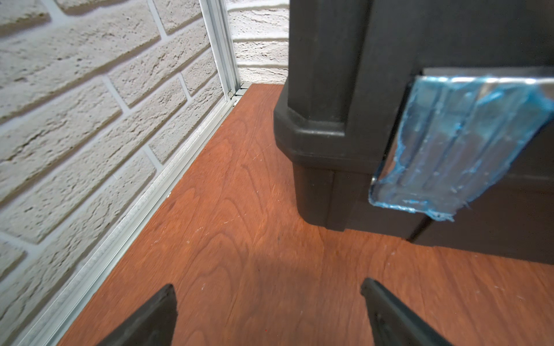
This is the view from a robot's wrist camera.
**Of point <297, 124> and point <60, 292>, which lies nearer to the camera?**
Point <297, 124>.

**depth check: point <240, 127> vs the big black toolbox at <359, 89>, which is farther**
Point <240, 127>.

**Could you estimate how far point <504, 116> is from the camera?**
6.9 centimeters.

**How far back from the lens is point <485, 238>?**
12.7 centimeters.

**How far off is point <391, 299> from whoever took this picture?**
7.8 centimeters.

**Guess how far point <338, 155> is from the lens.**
10.0 centimeters.

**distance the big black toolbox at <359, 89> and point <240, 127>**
25.4 centimeters.

